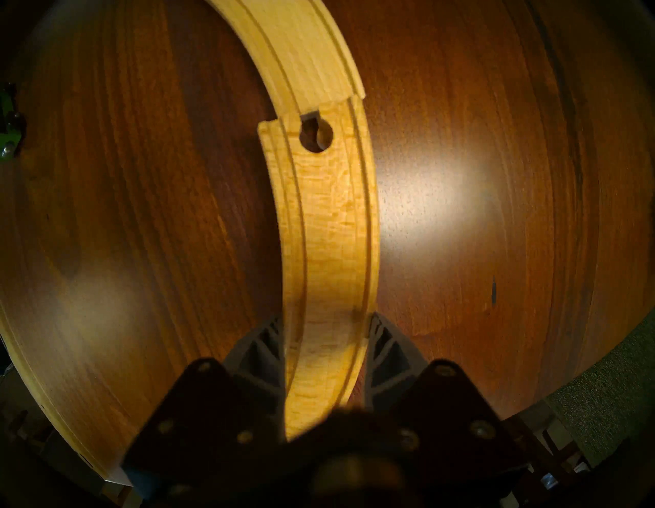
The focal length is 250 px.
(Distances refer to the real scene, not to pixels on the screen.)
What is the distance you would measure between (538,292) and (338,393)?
14.8cm

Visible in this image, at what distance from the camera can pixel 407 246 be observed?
13.4cm

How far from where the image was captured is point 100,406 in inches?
5.89

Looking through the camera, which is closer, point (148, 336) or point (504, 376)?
point (148, 336)

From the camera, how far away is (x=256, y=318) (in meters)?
0.14

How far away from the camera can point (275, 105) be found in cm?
10.2

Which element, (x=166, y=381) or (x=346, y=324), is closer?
(x=346, y=324)

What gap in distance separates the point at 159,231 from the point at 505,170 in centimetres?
19.1

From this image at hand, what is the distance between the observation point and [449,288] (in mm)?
142

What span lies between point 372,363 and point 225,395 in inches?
2.00

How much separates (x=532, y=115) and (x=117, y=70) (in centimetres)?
22.9

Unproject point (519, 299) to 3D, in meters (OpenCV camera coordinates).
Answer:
(0.129, 0.032, 0.149)

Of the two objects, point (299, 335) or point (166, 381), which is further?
point (166, 381)

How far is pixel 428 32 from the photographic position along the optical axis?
106 mm

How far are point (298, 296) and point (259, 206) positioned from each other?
0.05 metres

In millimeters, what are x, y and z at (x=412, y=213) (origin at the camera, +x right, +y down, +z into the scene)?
(47, -21, 129)

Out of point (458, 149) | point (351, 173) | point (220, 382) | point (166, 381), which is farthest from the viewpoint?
point (166, 381)

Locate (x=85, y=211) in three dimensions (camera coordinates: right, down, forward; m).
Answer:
(-0.132, -0.022, 0.116)

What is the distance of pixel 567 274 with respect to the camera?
0.484 ft

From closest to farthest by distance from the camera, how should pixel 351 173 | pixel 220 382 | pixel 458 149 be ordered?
1. pixel 220 382
2. pixel 351 173
3. pixel 458 149

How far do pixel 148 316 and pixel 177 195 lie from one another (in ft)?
0.24

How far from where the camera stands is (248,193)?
0.12 m

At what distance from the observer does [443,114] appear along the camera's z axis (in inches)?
4.62
